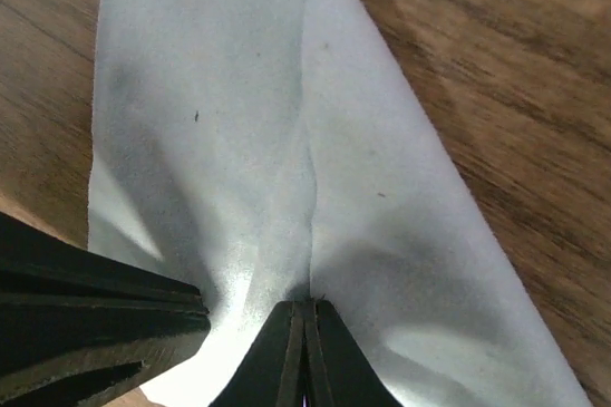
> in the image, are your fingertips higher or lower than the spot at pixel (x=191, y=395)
The fingertips are higher in the image.
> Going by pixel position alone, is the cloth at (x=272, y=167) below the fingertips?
No.
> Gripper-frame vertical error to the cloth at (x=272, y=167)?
Go 34mm up.
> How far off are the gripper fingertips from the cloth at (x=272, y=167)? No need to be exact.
Close to 36mm.
